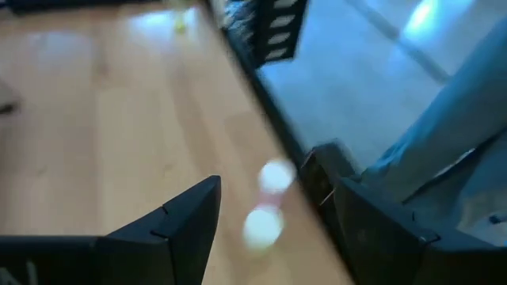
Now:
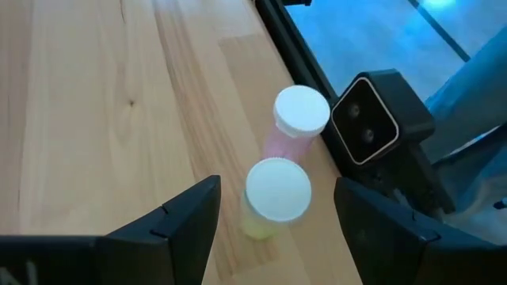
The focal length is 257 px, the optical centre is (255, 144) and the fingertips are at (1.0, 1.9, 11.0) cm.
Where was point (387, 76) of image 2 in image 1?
[328, 149]
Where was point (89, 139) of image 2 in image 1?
[143, 195]
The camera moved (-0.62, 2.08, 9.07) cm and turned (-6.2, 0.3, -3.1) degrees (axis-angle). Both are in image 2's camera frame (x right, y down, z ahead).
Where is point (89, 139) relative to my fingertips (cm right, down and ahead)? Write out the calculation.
Match in image 1: (143, 195)
Lens distortion: small
With the camera's turn undone = (143, 195) rotated by (6.2, -0.3, 3.1) degrees = (141, 161)
Parallax in x = 141 - 89 = 52 px
Pixels from centre = 141 - 255 = -114 px
Depth = (focal length * move right - pixels from centre * move ahead) / parallax = (257 * (-0.62) - (-114) * 9.07) / 52 = (-159.34 - (-1033.98)) / 52 = 874.64 / 52 = 16.8 cm
Right of the camera ~ -11.0 cm
Down from the camera ~ -0.3 cm
From the fingertips = (right, down, depth) - fingertips = (-11.0, -0.3, 16.8) - (1.0, 1.9, 11.0) = (-12.0, -2.2, 5.8) cm
Is that point where the fingertips would close? no
